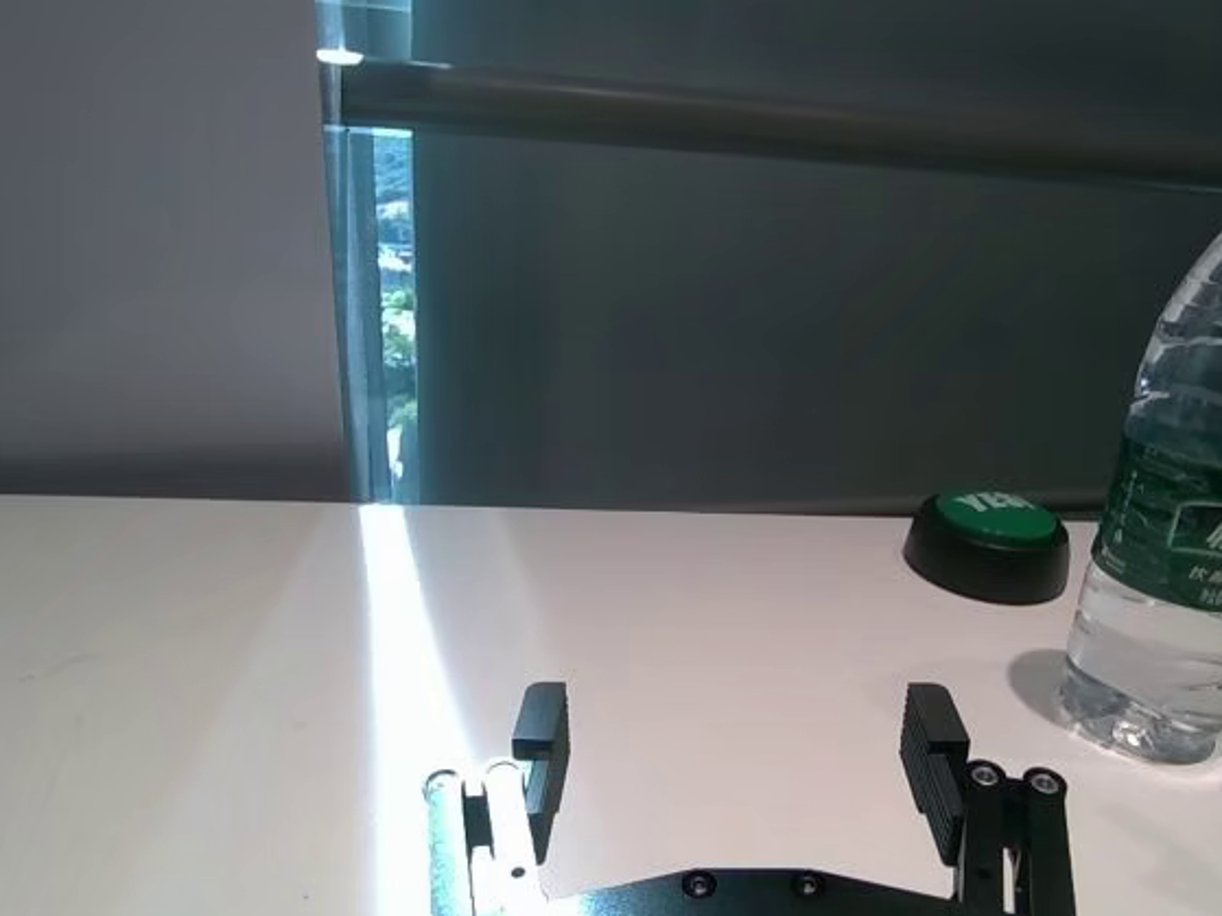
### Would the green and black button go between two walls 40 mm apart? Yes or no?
no

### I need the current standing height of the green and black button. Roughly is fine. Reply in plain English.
In this pose, the height of the green and black button is 39 mm.

